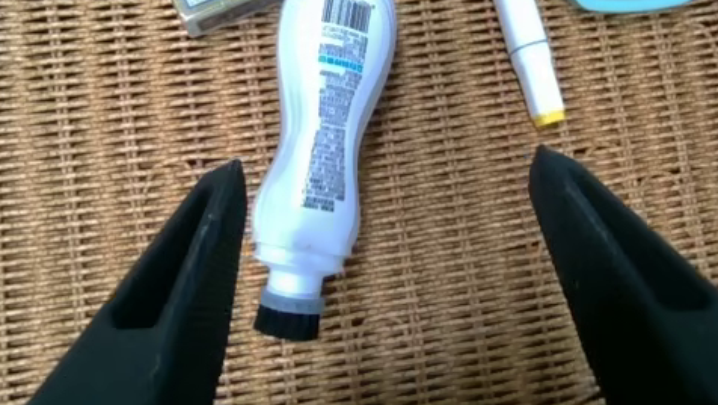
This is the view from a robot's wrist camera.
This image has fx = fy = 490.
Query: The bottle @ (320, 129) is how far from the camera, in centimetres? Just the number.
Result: 18.8
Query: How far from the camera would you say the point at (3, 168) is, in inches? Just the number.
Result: 8.1
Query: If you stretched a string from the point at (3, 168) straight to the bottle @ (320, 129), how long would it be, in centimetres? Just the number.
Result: 14.0
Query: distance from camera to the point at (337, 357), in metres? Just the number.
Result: 0.219
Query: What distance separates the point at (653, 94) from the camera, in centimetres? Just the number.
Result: 24.5
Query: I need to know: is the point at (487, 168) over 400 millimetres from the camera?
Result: no
